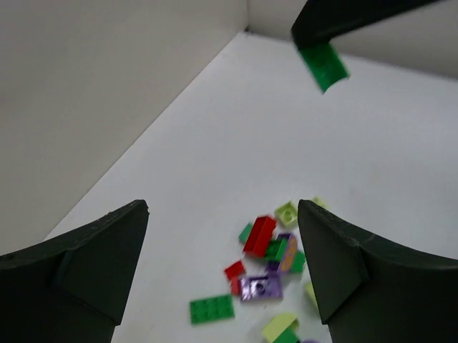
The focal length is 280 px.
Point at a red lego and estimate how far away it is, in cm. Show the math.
Pixel: (261, 232)
Edges: (252, 254), (268, 215)
Size in the image = √((268 - 252)² + (254 - 215)²) = 42 px
Actual size ≈ 6.4 cm
Depth = focal length × actual size / size in the image = 280 × 6.4 / 42 = 42.7 cm
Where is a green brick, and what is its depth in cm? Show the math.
Pixel: (213, 309)
Edges: (190, 313), (232, 305)
Size in the image = √((232 - 190)² + (313 - 305)²) = 43 px
Actual size ≈ 6.2 cm
Depth = focal length × actual size / size in the image = 280 × 6.2 / 43 = 40.4 cm
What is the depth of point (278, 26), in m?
0.780
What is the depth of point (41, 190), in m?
0.464
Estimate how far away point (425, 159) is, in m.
0.496
